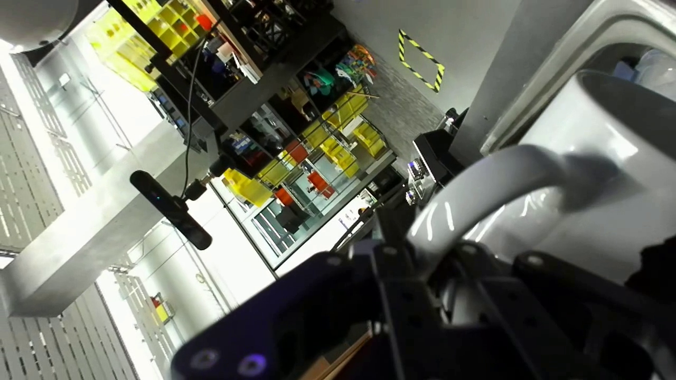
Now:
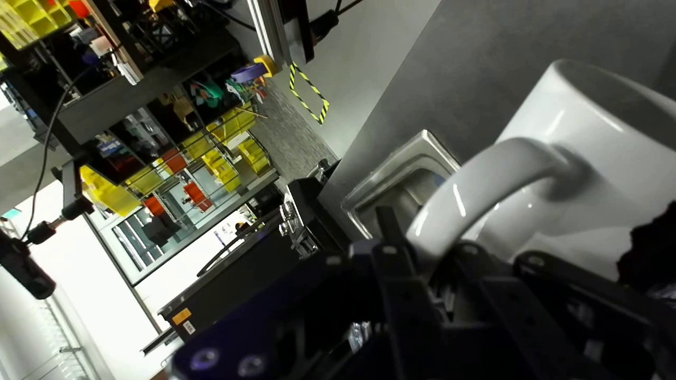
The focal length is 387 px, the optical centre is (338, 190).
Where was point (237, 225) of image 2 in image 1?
[360, 210]
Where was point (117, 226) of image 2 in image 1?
[255, 218]
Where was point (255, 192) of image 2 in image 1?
[374, 175]
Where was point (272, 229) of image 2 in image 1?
[396, 204]
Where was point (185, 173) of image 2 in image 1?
[307, 163]
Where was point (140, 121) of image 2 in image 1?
[264, 117]
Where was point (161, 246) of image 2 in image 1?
[293, 234]
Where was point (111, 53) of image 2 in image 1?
[233, 57]
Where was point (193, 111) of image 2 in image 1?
[308, 101]
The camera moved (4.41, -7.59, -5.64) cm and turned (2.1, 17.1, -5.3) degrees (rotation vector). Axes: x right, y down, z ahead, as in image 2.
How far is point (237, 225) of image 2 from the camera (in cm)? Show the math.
Same point in image 1: (360, 210)
Lens distortion: small
Corrected for the turn = (360, 210) rotated by (-2.1, -17.1, 5.3) degrees = (240, 222)
Parallax in x = 240 - 237 = 3 px, too small to triangulate
Depth by eye ≈ 598.5 cm
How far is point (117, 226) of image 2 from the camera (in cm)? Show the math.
Same point in image 1: (255, 218)
Lens distortion: small
Corrected for the turn = (255, 218) rotated by (-2.1, -17.1, 5.3) degrees = (118, 222)
Parallax in y = 222 - 226 = -4 px, too small to triangulate
Depth by eye ≈ 567.3 cm
